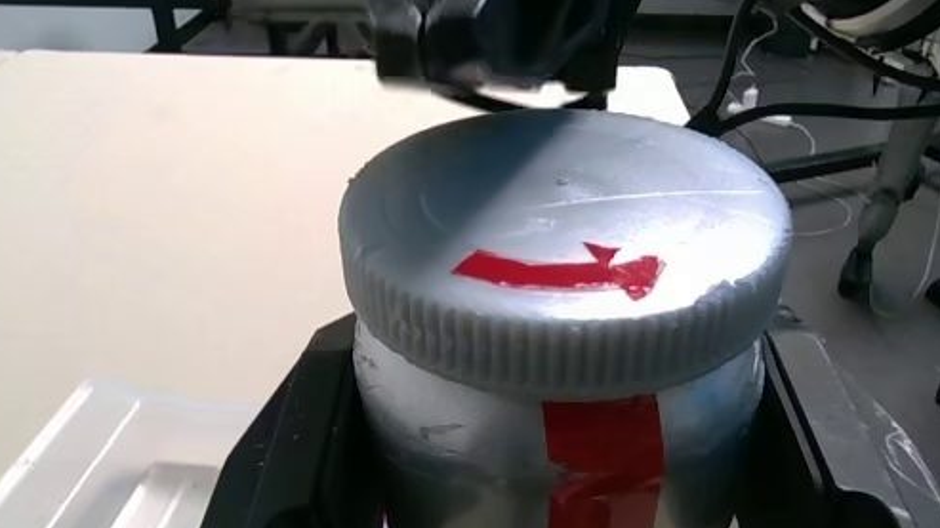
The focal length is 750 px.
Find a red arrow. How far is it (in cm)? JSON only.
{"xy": [637, 275], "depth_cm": 8.6}
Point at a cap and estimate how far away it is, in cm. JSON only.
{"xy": [565, 256], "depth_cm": 8.9}
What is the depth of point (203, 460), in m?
0.27
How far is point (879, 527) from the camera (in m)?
0.08
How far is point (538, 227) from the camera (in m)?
0.10
